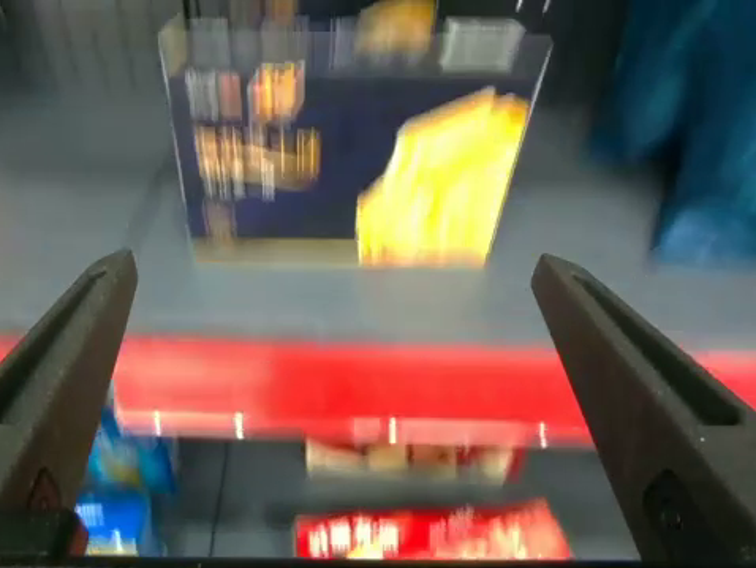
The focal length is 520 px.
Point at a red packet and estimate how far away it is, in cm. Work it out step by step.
Location: (513, 532)
Opposite edges: (296, 530), (560, 530)
Size in pixels = 560 - 296 = 264 px
Actual size ~ 23.5 cm
Depth = focal length * actual size / size in pixels = 520 * 23.5 / 264 = 46.3 cm
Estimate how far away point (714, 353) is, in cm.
21.9
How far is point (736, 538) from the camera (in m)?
0.064
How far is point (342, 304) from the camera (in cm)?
24.2
